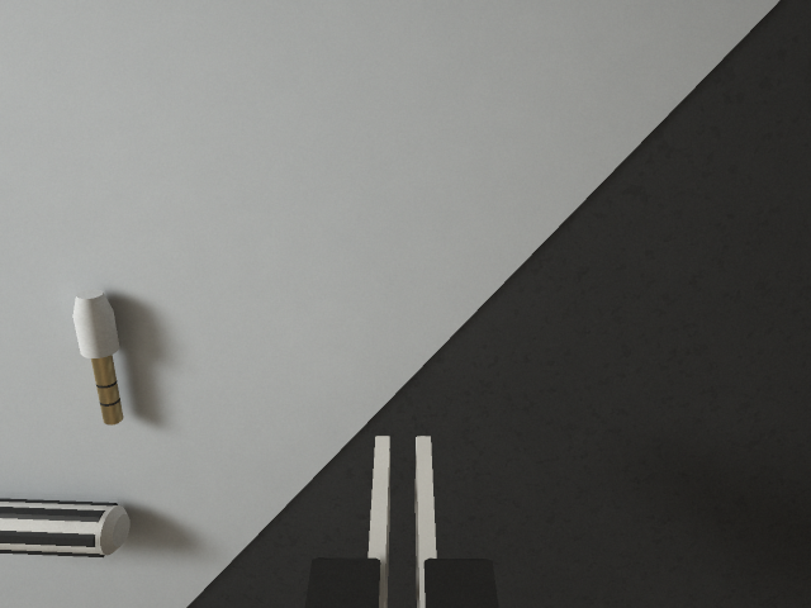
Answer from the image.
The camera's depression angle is 64 deg.
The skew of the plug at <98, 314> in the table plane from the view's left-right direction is 85 deg.
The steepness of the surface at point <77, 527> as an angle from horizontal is 53 deg.
